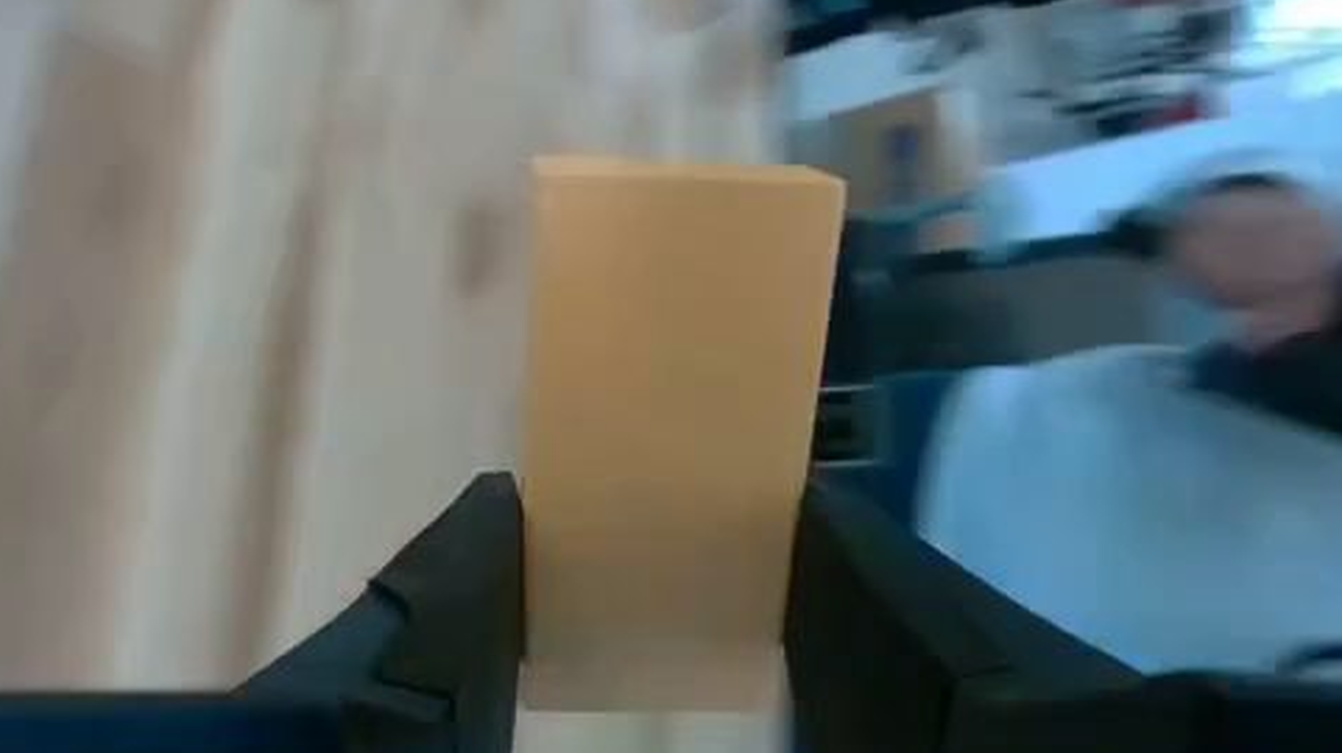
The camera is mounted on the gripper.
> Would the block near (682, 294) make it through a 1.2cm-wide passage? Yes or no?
no
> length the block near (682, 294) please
approximately 5.9cm
